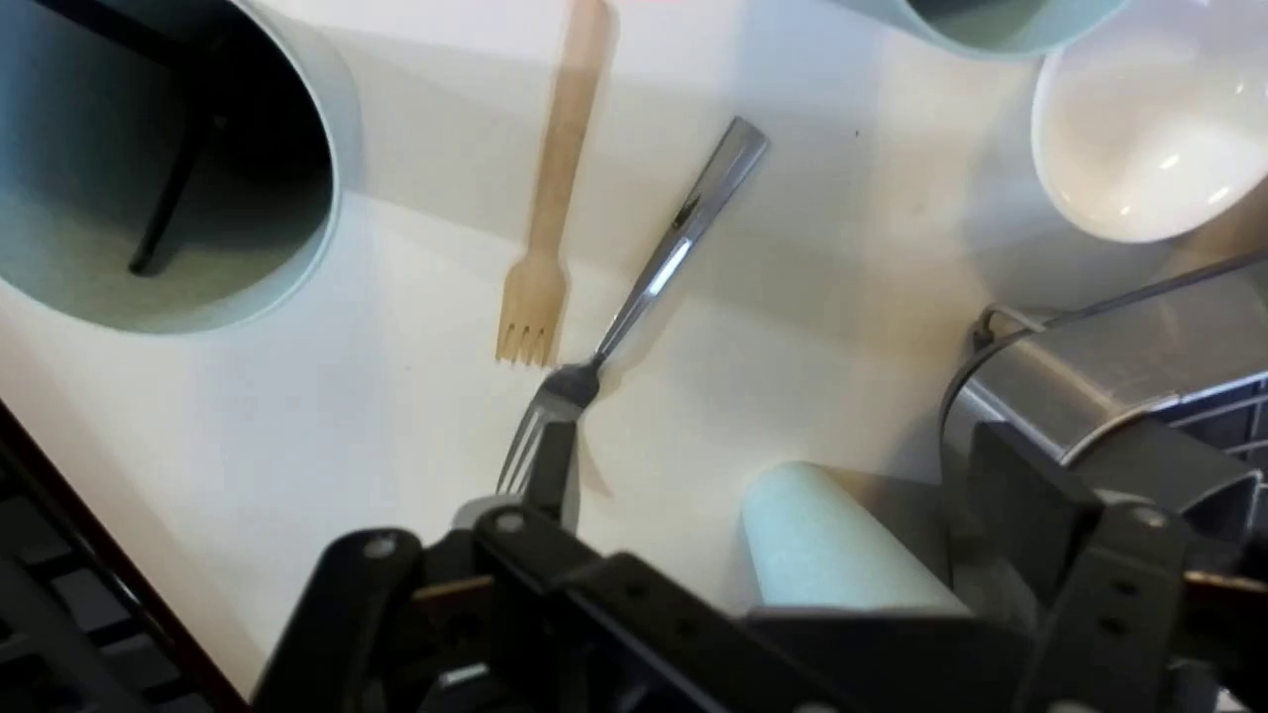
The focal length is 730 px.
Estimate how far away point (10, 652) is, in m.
0.330
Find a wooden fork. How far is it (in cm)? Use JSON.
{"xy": [535, 288], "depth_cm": 32.7}
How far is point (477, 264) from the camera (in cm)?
31.8
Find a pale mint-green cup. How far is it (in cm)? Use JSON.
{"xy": [979, 28], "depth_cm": 19.6}
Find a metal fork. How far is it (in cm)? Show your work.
Position in the image: (566, 394)
Edges: (496, 490), (758, 129)
Span in pixels = √((758 - 496)² + (490 - 129)²) = 446 px
Physical span ≈ 21.3 cm
Depth = focal length · physical span / span in pixels = 730 · 21.3 / 446 = 34.9 cm
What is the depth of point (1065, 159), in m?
0.332
